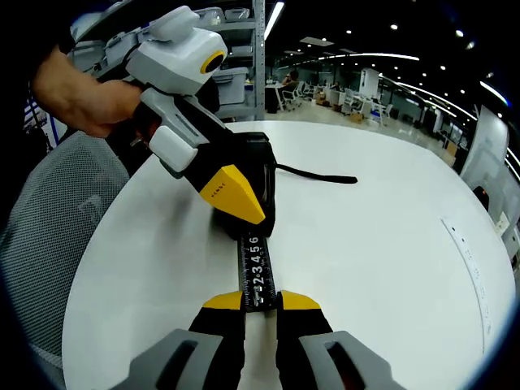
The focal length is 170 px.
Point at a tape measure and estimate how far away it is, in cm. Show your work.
Position in the image: (255, 272)
Edges: (239, 275), (272, 269)
Apparent size = sqrt((272 - 239)^2 + (275 - 269)^2) = 34 px
Actual size ≈ 2.5 cm
Depth = focal length * actual size / apparent size = 170 * 2.5 / 34 = 12.5 cm
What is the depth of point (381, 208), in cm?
20.6
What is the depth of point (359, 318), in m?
0.106
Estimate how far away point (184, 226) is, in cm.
18.1
